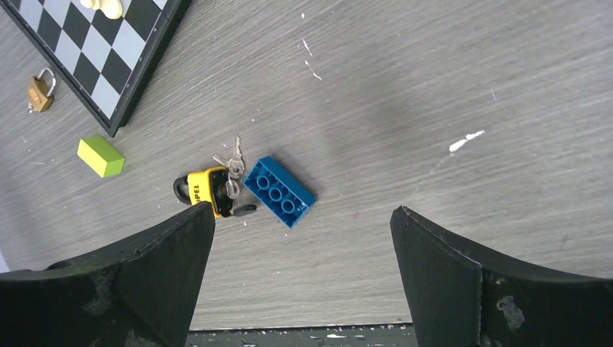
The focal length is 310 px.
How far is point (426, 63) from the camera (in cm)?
23.1
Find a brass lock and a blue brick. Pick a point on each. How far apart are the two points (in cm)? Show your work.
Brass lock: pixel (39, 90), depth ≈ 40.6 cm
Blue brick: pixel (271, 183), depth ≈ 28.7 cm
Difference across the image ≈ 34.1 cm
Depth difference = 40.6 − 28.7 = 11.9 cm
Straight-line distance = √(difference across the image² + depth difference²) = √(34.1² + 11.9²) = 36.1 cm
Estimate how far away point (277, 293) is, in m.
0.344
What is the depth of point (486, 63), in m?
0.216
